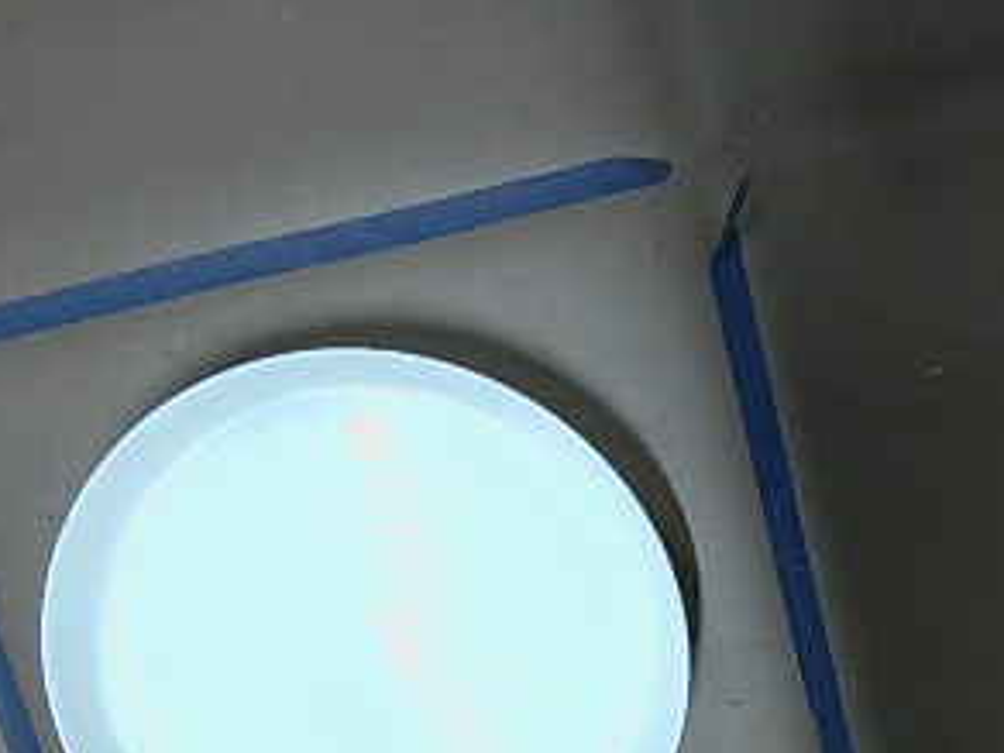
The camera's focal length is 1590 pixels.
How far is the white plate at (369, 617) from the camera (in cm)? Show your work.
Physical size ≈ 18.5 cm
Opposite edges: (42, 615), (685, 682)
Size in pixels = √((685 − 42)² + (682 − 615)²) = 646 px
Depth = focal length × physical size / size in pixels = 1590 × 18.5 / 646 = 45.5 cm
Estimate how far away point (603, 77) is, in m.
0.43
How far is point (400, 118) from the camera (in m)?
0.43
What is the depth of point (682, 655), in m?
0.46
